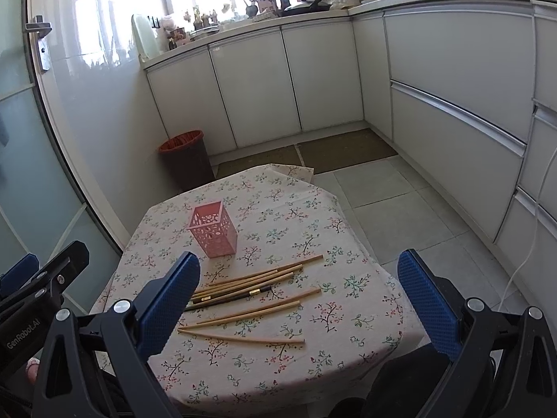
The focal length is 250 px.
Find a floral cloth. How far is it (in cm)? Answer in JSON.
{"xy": [353, 324], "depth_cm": 34.1}
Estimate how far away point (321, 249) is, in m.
0.491
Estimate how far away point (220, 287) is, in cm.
44.4
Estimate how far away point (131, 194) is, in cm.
88.5
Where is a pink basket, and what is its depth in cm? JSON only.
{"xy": [211, 225], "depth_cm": 46.8}
